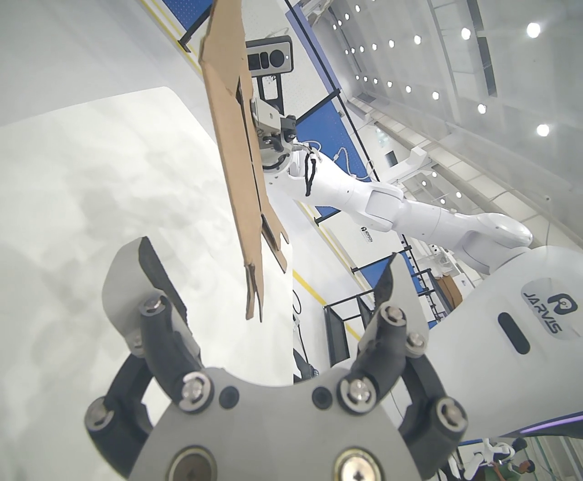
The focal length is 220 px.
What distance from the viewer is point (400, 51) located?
441.4 centimetres

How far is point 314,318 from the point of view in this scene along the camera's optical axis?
2067 mm

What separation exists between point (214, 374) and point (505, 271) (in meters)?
0.531

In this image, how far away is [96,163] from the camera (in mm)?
283

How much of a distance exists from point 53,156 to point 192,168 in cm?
25.5

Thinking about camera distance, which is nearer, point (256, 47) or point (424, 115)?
point (256, 47)

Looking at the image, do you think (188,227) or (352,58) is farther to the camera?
(352,58)

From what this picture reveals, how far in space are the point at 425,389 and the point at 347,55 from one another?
736.5 cm

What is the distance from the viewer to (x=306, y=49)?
2246 millimetres

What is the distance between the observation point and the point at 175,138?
0.462m

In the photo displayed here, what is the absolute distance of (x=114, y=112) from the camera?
0.343 m

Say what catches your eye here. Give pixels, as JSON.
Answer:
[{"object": "carton", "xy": [234, 150]}]

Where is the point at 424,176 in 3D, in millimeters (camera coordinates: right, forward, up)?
(3662, 5314, 1701)

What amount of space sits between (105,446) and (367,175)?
3.436 metres

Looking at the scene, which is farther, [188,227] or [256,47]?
[188,227]

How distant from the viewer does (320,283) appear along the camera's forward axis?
2.587 m

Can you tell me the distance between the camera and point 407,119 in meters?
5.336

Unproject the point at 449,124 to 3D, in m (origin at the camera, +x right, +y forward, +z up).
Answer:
(3.707, 4.468, 2.602)
